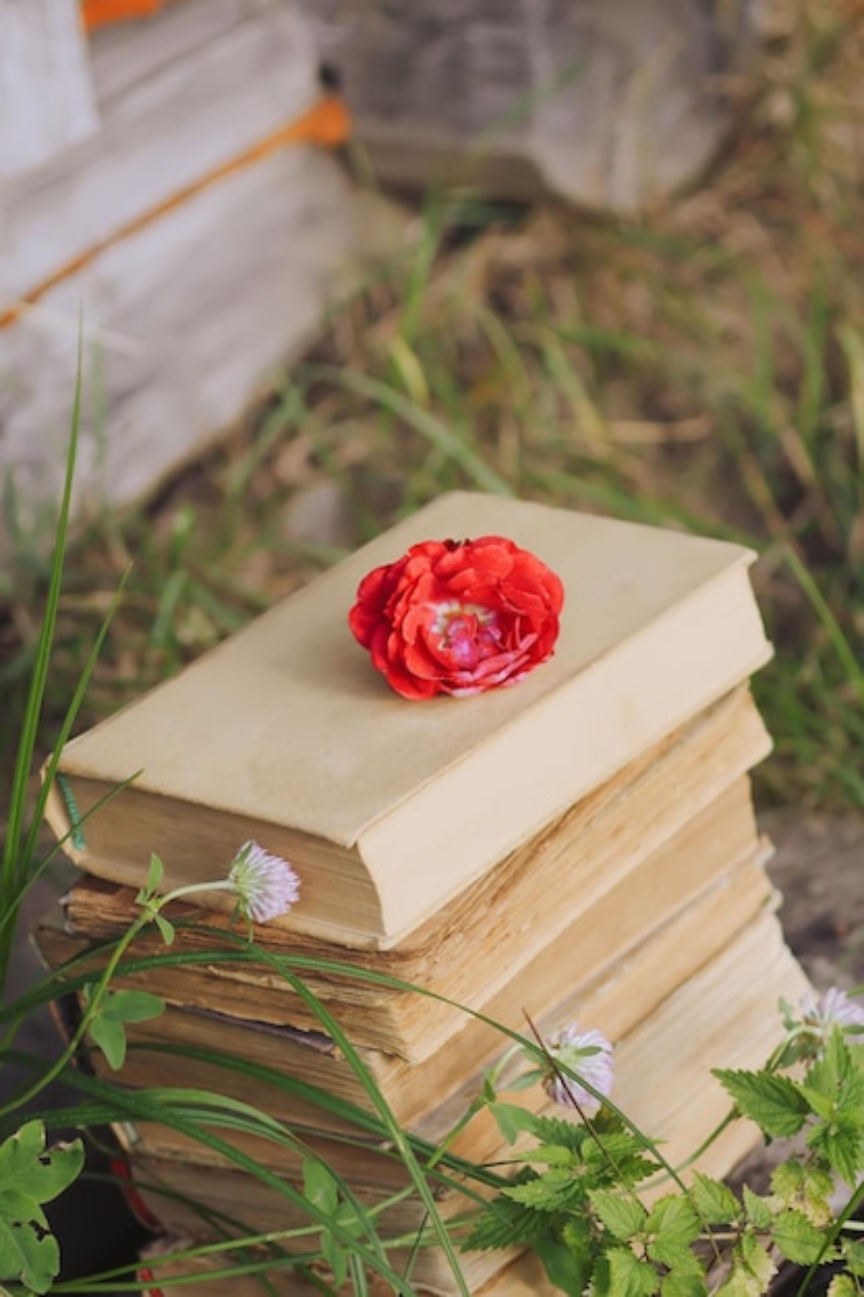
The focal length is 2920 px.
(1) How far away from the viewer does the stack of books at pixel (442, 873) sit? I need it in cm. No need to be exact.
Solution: 77 cm.
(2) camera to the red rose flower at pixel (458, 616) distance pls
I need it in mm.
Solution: I'd say 800 mm.
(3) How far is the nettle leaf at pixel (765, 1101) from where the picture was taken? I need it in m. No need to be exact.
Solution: 0.79 m or so.
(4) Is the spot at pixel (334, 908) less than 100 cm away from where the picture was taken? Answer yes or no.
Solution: Yes
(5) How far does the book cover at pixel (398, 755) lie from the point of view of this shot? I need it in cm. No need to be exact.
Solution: Looks like 78 cm.
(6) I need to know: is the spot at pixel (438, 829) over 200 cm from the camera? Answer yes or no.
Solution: No
